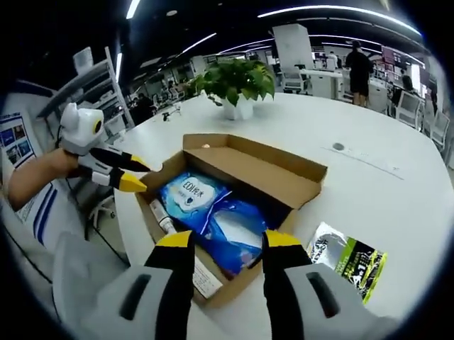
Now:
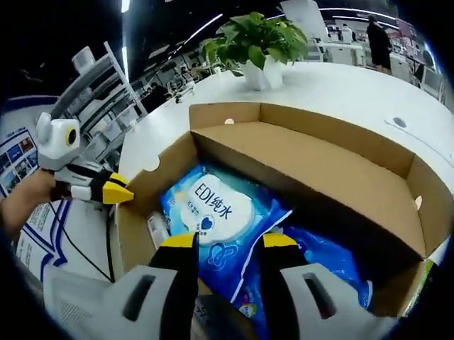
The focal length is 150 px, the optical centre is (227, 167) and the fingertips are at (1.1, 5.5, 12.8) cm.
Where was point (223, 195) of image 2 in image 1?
[199, 187]
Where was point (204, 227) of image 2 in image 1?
[188, 202]
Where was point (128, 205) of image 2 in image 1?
[139, 192]
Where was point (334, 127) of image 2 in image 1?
[273, 153]
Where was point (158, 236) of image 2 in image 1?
[158, 212]
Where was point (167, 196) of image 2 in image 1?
[164, 189]
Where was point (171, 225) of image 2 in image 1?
[167, 205]
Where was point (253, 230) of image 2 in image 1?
[213, 201]
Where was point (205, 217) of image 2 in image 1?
[189, 197]
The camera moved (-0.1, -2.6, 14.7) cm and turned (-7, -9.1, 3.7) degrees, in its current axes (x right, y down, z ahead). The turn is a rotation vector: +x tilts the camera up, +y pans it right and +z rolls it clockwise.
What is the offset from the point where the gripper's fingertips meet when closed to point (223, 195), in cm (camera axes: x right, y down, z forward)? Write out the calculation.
Same point in image 1: (199, 187)
Lens distortion: small
Corrected for the turn = (199, 187) rotated by (7, 9.1, -3.7) degrees = (224, 169)
Parallax in y = 169 - 195 = -26 px
Pixels from centre = 169 - 167 = 2 px
Depth = (focal length × move down - pixels from centre × move ahead) / parallax = (150 × (-2.6) - 2 × 14.7) / (-26) = (-390 - 29.4) / (-26) = -419.4 / (-26) = 16.1 cm
Right of the camera = (x - centre x) × depth / focal length = (223 - 227) × 16.1 / 150 = -0.4 cm
Down from the camera = (y - centre y) × depth / focal length = (195 - 167) × 16.1 / 150 = 3.0 cm
Offset = (right, down, depth) - fingertips = (-0.4, 3.0, 16.1) - (1.1, 5.5, 12.8) = (-1.5, -2.5, 3.3) cm
Is that point where the fingertips would close? no
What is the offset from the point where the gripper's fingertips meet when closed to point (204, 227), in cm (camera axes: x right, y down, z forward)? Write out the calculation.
Same point in image 1: (188, 202)
Lens distortion: small
Corrected for the turn = (188, 202) rotated by (7, 9.1, -3.7) degrees = (215, 184)
Parallax in y = 184 - 227 = -43 px
Pixels from centre = 184 - 167 = 17 px
Depth = (focal length × move down - pixels from centre × move ahead) / parallax = (150 × (-2.6) - 17 × 14.7) / (-43) = (-390 - 249.9) / (-43) = -639.9 / (-43) = 14.9 cm
Right of the camera ≈ -2.4 cm
Down from the camera ≈ 6.4 cm
Offset = (right, down, depth) - fingertips = (-2.4, 6.4, 14.9) - (1.1, 5.5, 12.8) = (-3.5, 0.9, 2.1) cm
Is that point where the fingertips would close? no
